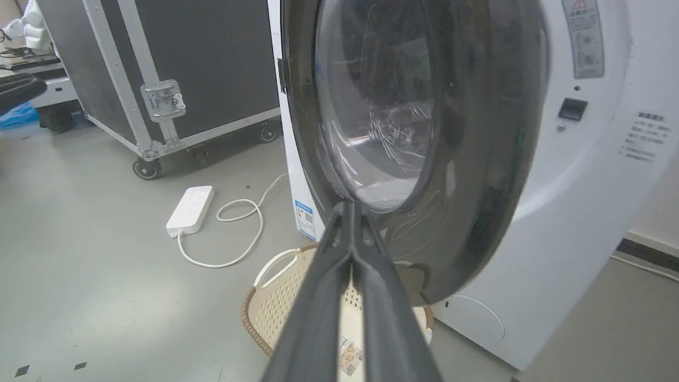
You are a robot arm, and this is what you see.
I want the one farther from the camera, the grey warning sticker at pixel x=583, y=35 or the surface at x=278, y=179. Format: JSON

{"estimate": "surface at x=278, y=179"}

distance the surface at x=184, y=138 and the grey warning sticker at pixel x=583, y=35
Use meters. Format: JSON

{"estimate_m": 1.192}

From the camera, how far is the surface at x=184, y=138? Use meters. Format: JSON

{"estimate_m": 1.093}

The surface at x=178, y=280 is it farther from camera than the surface at x=237, y=115? Format: JSON

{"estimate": false}

Let me know whether the surface at x=112, y=122 is farther from the camera than 0.5 metres. Format: JSON

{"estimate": true}

